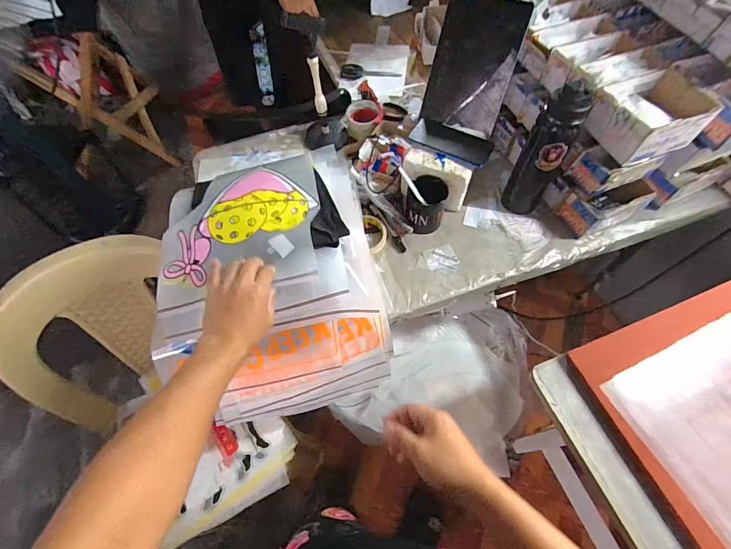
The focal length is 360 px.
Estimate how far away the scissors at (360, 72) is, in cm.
115.5
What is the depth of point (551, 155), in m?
0.685
